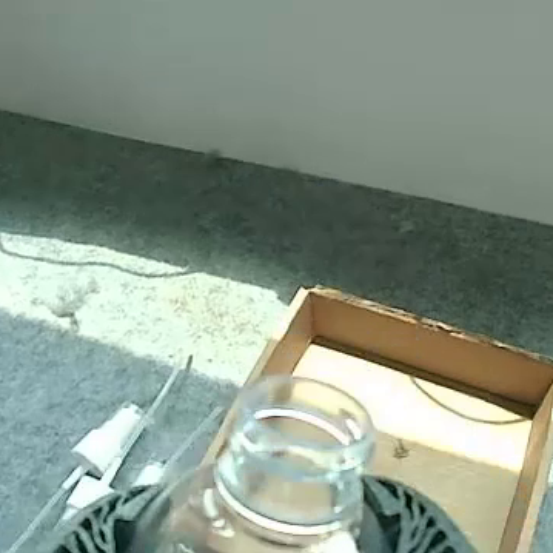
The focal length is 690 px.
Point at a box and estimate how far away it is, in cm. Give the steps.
Position in the image: (422, 407)
Opposite edges: (305, 290), (545, 488)
Apparent size = sqrt((545 - 305)^2 + (488 - 290)^2) = 311 px
Actual size: about 16.6 cm
Depth = focal length * actual size / apparent size = 690 * 16.6 / 311 = 36.8 cm
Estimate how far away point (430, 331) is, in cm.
38.4
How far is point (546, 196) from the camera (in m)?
0.460
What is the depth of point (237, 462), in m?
0.113
